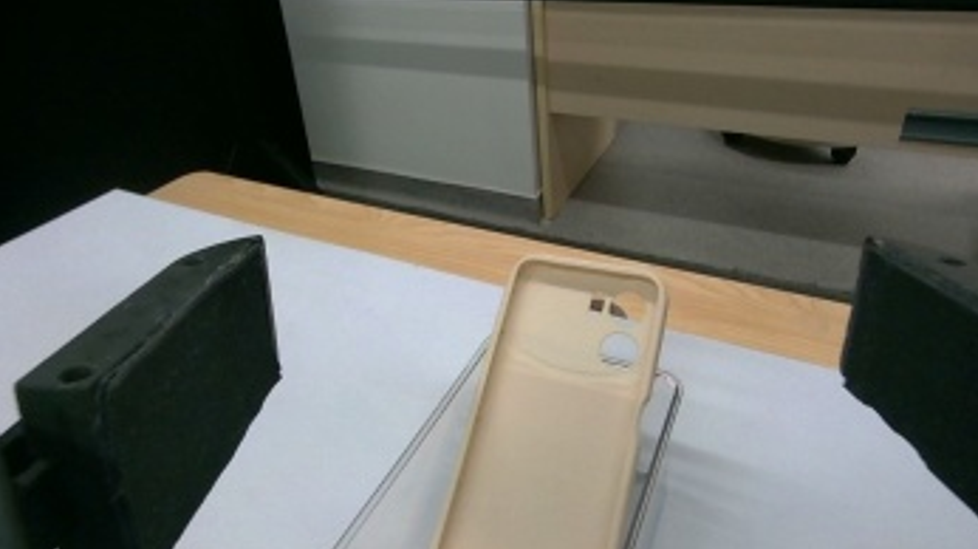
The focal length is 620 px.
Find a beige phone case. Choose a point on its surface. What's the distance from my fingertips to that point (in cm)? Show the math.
Where the fingertips would meet: at (550, 255), depth ≈ 11.2 cm
Beige phone case: at (538, 496), depth ≈ 27.1 cm
Forward = object depth − fingertip depth = 27.1 − 11.2 = 15.9 cm
Right of the fingertips ≈ 0.8 cm
Down from the fingertips ≈ 11.6 cm
Distance = √(forward² + right² + down²) = √(15.9² + 0.8² + 11.6²) = 19.7 cm
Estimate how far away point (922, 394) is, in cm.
7.9
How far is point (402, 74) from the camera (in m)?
1.701
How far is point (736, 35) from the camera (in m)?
1.285
